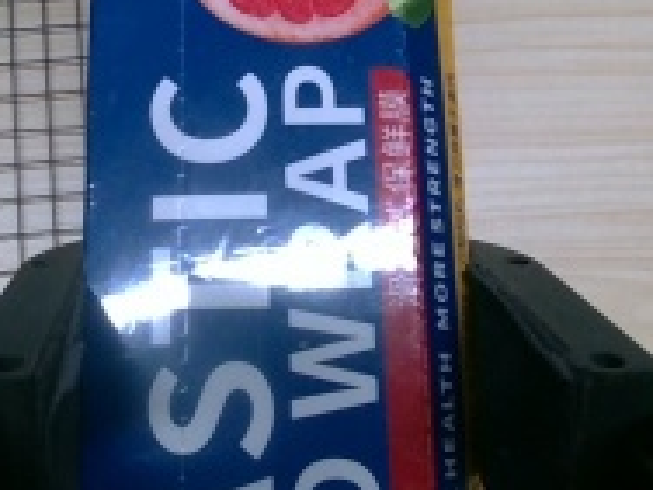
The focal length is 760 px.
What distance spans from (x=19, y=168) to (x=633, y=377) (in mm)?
240

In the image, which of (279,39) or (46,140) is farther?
(46,140)

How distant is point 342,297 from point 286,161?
18 mm

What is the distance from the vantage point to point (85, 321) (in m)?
0.085

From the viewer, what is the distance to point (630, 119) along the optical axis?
0.319 metres

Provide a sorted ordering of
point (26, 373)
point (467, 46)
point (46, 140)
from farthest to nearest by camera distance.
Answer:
point (467, 46) > point (46, 140) > point (26, 373)

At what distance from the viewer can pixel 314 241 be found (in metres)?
0.091

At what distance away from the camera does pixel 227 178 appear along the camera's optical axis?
91 mm

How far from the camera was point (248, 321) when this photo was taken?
88 millimetres

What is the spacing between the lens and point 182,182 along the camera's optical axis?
90 mm

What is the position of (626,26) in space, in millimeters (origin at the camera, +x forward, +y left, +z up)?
(325, -118, 88)

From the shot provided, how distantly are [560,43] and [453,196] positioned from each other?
0.246 m

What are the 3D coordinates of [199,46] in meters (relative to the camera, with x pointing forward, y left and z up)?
(0.094, 0.016, 0.025)

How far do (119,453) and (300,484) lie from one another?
21 millimetres

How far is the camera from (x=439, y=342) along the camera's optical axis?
9.1 centimetres

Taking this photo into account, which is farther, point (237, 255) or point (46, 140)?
point (46, 140)

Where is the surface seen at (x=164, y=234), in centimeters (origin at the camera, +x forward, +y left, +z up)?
(8.9, 2.0, 0.1)

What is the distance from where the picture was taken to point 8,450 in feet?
0.223

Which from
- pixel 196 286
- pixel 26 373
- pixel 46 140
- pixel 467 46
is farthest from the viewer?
pixel 467 46

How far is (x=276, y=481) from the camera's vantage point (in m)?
0.084

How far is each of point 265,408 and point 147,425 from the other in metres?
0.014
